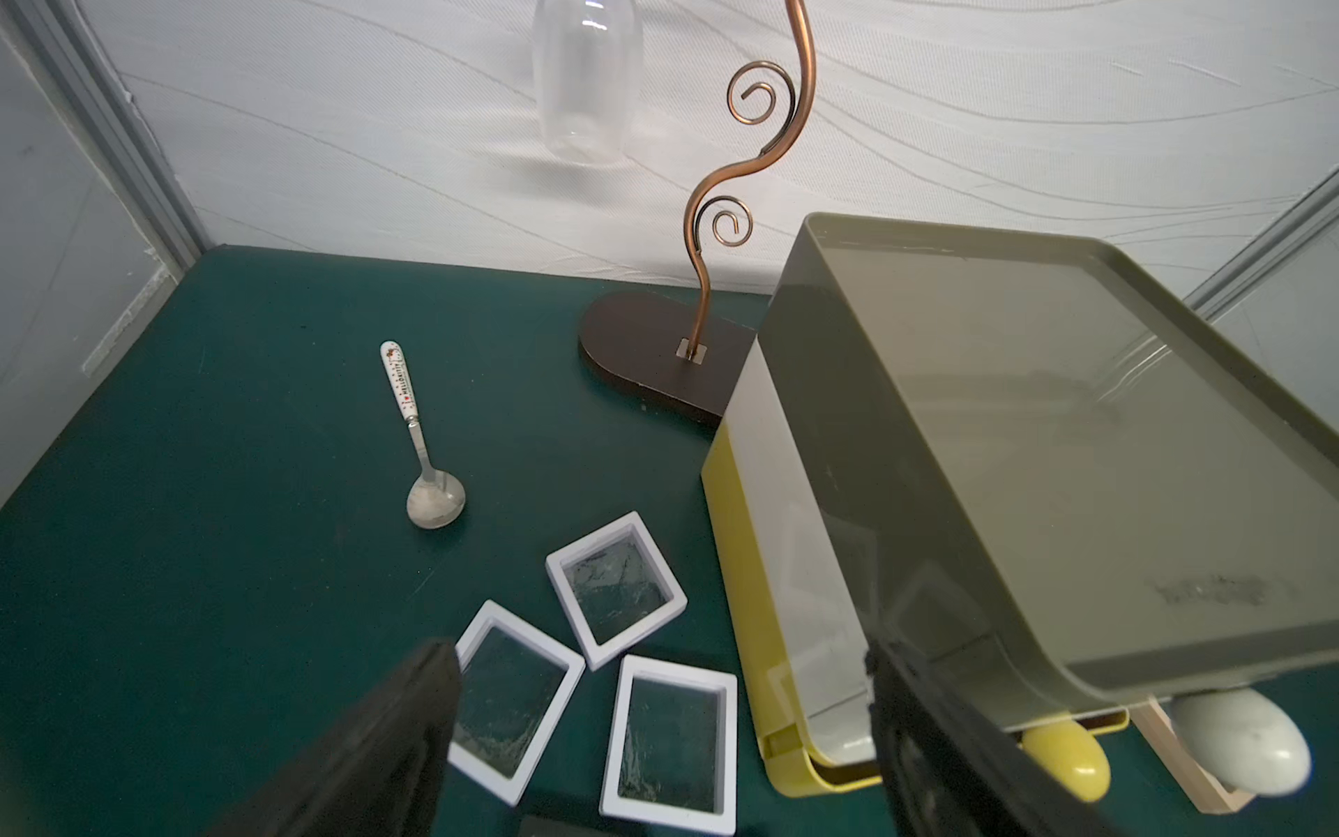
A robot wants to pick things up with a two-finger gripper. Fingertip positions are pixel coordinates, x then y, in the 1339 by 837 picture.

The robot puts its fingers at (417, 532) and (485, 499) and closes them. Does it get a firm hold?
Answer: No

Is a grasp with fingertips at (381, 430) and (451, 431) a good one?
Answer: No

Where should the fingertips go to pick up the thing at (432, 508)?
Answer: [[392, 444], [441, 430]]

